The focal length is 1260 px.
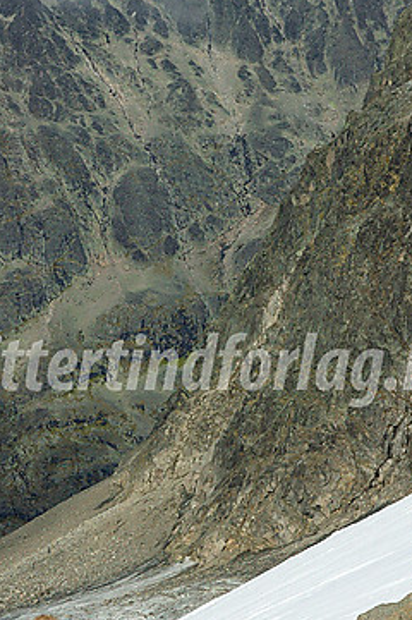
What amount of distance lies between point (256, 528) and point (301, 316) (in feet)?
52.4

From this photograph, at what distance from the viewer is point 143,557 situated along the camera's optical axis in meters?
63.1

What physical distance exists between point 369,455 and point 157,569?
447 inches

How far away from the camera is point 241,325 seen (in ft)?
254

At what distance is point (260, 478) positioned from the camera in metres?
60.4

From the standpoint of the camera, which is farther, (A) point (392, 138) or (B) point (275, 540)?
(A) point (392, 138)

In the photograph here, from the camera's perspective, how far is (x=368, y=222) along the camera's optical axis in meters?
68.5

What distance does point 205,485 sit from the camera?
6645 cm

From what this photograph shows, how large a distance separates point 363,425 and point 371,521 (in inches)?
1215

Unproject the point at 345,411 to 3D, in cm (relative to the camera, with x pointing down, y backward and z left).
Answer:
(490, -6073, -672)

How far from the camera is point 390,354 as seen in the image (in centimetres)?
6152

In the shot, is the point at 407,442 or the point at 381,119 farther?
the point at 381,119

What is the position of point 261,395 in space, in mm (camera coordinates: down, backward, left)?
(4578, -66847, -2958)

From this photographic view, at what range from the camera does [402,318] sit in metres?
62.4

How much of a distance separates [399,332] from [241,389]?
41.3 feet

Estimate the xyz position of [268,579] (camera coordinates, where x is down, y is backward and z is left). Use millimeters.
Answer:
(6057, -28027, -1412)

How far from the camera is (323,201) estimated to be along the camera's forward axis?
7577 centimetres

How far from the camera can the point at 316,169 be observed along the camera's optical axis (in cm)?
7797

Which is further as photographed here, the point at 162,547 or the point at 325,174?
the point at 325,174

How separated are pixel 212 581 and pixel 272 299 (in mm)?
30631

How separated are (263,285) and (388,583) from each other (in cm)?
6088
